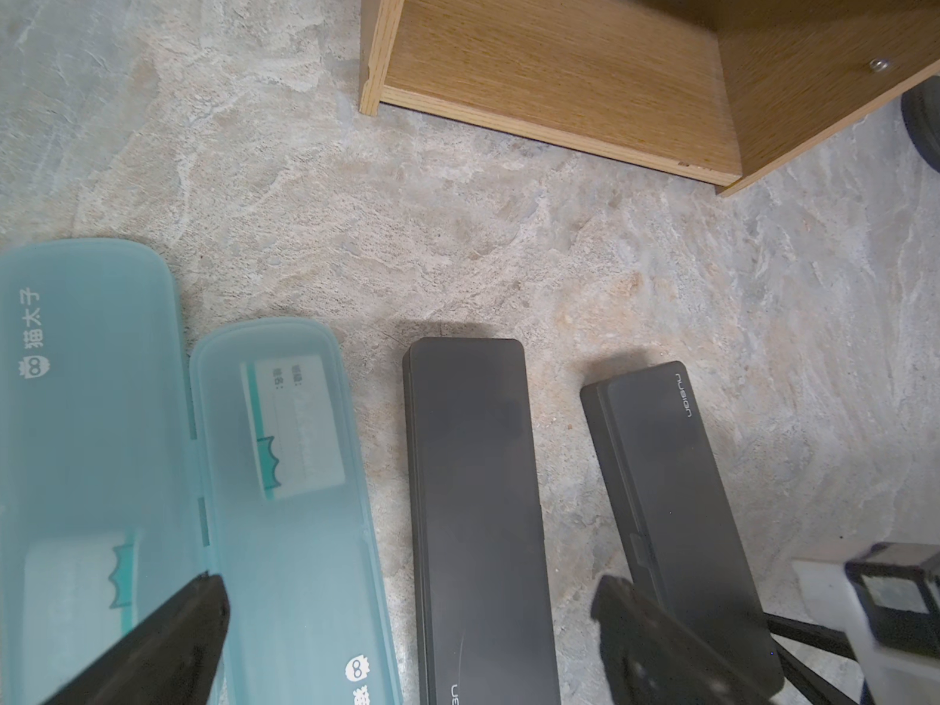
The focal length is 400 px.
* **fingertip distance (the teal case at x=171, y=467):** 5 inches
